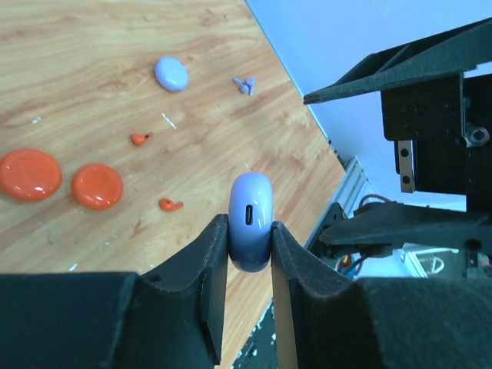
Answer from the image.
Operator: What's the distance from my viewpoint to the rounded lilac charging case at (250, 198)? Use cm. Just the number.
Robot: 13.2
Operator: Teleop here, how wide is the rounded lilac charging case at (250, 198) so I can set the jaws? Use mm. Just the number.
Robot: 19
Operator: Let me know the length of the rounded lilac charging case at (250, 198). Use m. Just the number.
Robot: 0.046
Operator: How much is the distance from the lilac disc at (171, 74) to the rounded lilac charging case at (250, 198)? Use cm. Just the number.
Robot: 34.3
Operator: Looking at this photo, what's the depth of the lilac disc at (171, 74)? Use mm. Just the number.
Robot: 414
